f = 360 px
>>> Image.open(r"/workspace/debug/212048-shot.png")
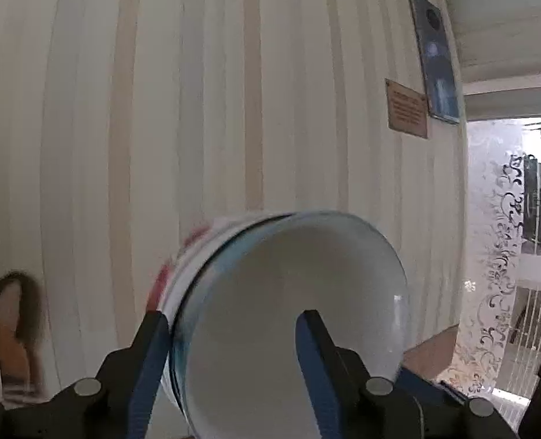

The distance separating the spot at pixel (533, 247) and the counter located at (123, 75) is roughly 0.552 m.
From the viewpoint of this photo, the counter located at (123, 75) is 0.172 m away.
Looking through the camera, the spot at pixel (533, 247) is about 0.425 m away.
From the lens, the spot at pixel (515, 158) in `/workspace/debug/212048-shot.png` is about 0.443 m away.
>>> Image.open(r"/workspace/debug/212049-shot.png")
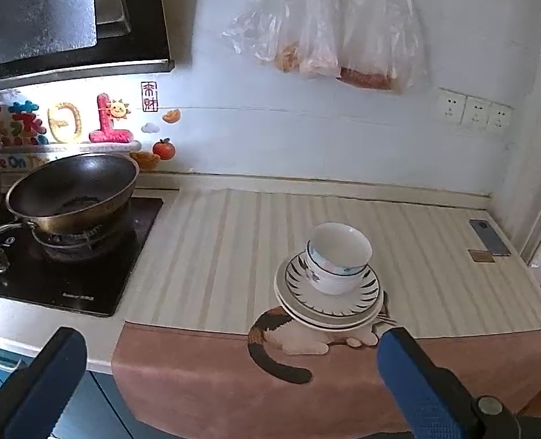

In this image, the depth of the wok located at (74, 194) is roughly 0.750 m.
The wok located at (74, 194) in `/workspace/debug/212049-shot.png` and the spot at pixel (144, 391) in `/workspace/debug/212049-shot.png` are 0.490 m apart.
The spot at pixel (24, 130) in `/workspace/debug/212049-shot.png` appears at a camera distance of 0.842 m.
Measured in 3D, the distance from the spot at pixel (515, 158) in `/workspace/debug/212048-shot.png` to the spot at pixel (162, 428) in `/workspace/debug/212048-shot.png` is 0.558 m.
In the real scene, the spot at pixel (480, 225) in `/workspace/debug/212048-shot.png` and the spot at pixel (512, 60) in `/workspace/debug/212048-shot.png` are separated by 0.260 m, point to point.
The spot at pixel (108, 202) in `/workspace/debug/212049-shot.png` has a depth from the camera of 0.627 m.
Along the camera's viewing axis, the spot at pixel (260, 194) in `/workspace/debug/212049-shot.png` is 0.958 m out.
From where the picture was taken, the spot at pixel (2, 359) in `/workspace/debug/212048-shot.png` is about 0.139 m away.
